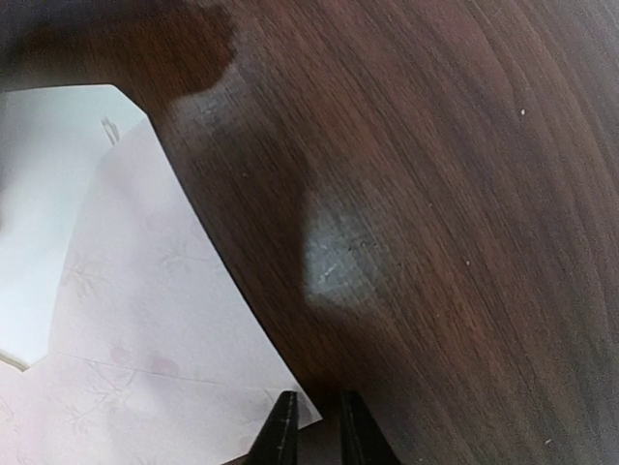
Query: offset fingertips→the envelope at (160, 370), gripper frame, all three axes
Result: left by 5.0cm / up by 1.1cm / forward by 0.2cm
